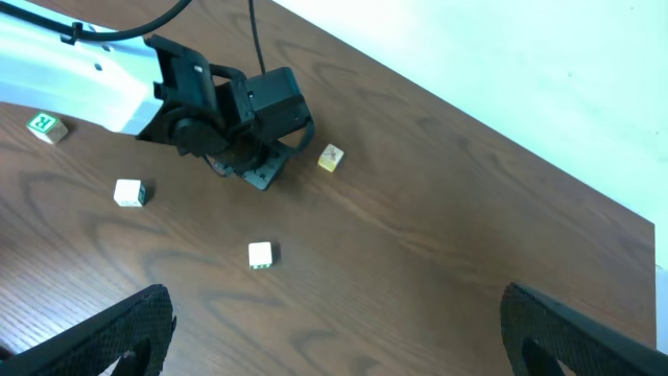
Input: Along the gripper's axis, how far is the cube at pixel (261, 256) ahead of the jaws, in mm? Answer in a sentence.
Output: Projected onto the approach axis, the distance from the fingertips to the cube at pixel (261, 256) comes to 320 millimeters.
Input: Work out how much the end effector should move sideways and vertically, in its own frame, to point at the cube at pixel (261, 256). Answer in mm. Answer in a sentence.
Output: The sideways and vertical offset from the gripper's axis to the cube at pixel (261, 256) is 100 millimeters to the left and 216 millimeters down.
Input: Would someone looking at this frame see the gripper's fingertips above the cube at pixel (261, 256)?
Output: No.
